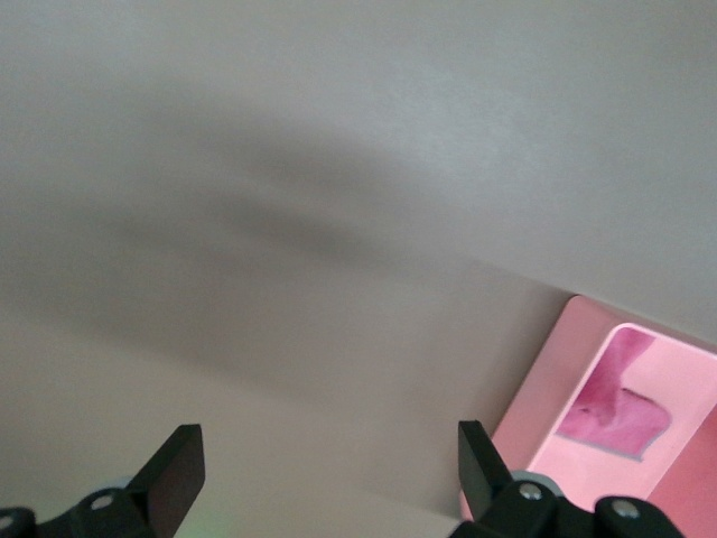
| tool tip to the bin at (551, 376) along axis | 26.9 cm |
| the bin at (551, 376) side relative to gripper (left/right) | Right |
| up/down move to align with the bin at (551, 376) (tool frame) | Down: 8.0 cm |
